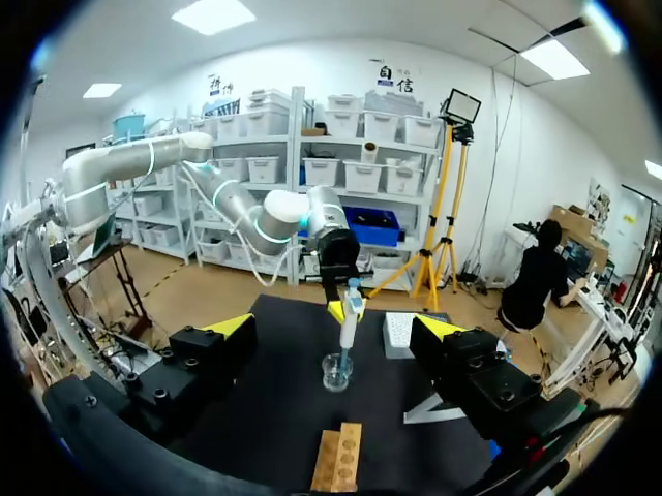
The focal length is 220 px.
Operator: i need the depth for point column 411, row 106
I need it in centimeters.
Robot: 178.7 cm.
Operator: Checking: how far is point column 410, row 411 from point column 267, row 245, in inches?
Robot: 20.2 in.
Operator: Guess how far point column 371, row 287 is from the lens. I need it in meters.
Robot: 2.106 m.
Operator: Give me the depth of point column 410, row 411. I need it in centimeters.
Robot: 33.9 cm.
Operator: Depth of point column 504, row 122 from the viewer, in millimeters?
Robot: 1635 mm.
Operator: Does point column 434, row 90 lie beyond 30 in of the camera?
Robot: Yep.
